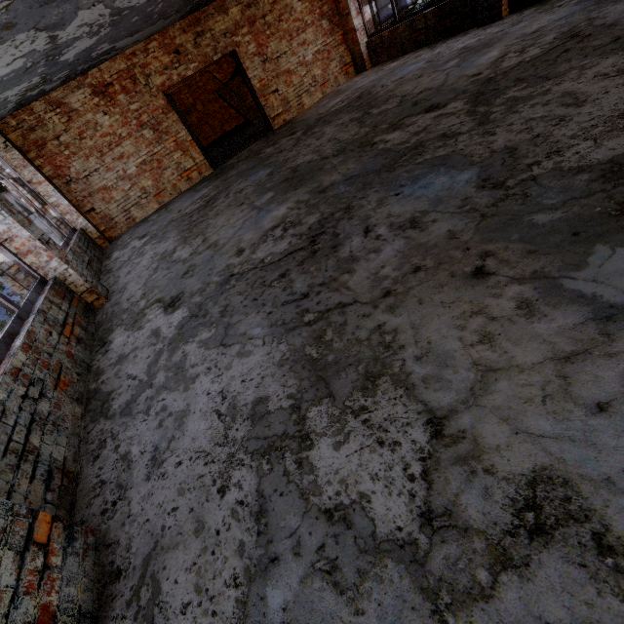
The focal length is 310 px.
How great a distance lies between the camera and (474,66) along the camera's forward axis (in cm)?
508

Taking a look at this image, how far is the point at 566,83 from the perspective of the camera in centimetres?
320

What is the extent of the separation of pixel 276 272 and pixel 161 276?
239 centimetres

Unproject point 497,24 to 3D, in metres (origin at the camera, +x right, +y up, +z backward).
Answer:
(3.86, 5.96, -6.48)

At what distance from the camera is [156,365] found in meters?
2.85

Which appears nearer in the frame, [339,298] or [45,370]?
[339,298]

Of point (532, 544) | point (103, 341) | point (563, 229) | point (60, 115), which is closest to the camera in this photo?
point (532, 544)

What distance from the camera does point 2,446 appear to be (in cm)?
190

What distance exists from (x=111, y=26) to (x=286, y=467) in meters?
8.28

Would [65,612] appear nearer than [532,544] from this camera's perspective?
No

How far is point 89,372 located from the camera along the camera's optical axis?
3328 millimetres

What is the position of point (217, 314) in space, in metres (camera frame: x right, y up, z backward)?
(-0.91, -0.02, -3.01)

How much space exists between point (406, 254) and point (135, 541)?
8.00 ft

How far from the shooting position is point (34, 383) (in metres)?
2.52

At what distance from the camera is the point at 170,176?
355 inches

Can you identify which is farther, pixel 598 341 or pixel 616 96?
pixel 616 96

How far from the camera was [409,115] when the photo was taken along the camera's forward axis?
15.6ft

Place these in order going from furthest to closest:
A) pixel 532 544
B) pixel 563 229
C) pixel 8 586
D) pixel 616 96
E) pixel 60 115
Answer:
pixel 60 115
pixel 616 96
pixel 563 229
pixel 8 586
pixel 532 544

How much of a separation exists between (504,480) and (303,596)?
87 cm

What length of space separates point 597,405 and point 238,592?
5.24ft

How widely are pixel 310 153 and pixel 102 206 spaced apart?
6.27 meters

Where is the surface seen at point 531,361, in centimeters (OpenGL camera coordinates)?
(99, -22, -141)

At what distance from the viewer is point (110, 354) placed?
345 cm
